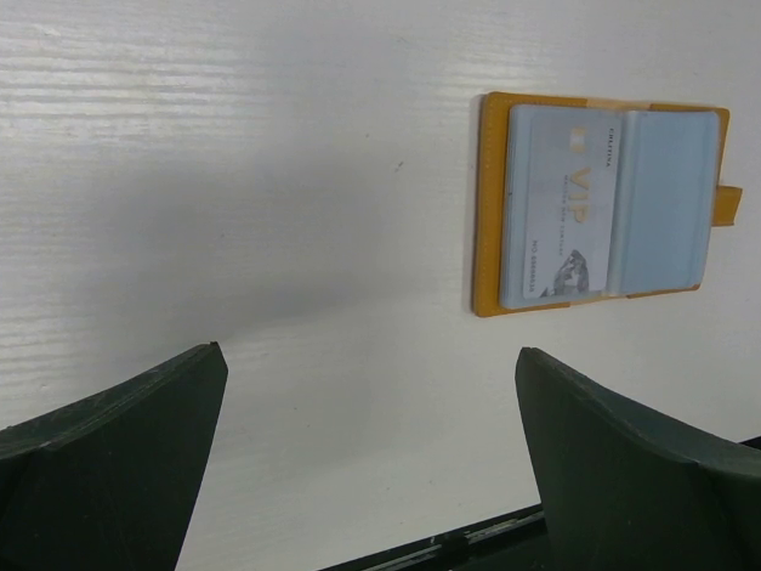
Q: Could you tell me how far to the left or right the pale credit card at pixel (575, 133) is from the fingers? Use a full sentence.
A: The lateral move that lines the hand up with the pale credit card at pixel (575, 133) is 9.1 centimetres to the right.
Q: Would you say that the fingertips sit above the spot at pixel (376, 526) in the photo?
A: Yes.
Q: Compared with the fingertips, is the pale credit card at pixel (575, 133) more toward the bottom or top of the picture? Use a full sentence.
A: The pale credit card at pixel (575, 133) is closer to the top edge than the fingertips.
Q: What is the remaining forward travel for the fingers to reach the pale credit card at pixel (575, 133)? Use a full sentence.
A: Depth-wise, along the approach, the pale credit card at pixel (575, 133) lies in front of the fingers by 13.4 centimetres.
